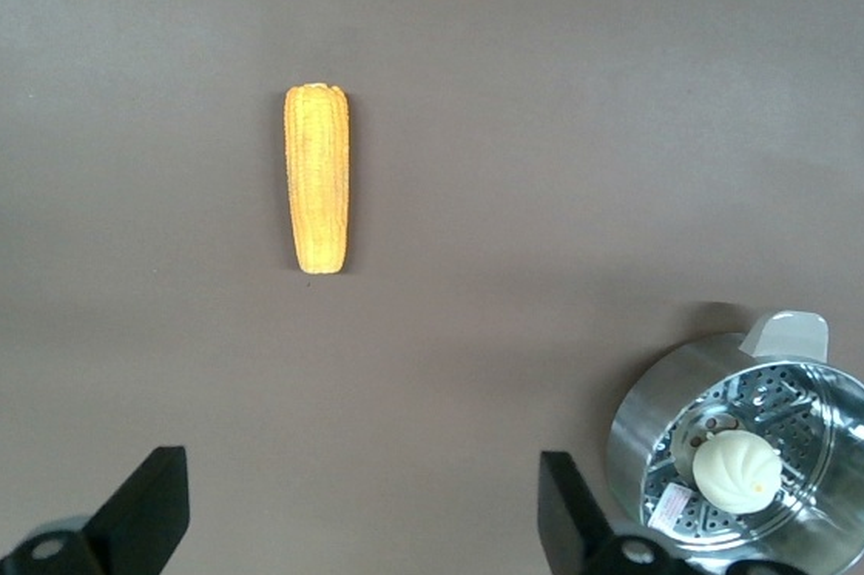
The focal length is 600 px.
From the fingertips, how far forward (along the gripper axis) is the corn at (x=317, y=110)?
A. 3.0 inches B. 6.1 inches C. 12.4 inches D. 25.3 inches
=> C. 12.4 inches
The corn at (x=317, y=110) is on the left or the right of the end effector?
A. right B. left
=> B. left
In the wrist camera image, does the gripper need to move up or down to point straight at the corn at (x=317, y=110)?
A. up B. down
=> A. up
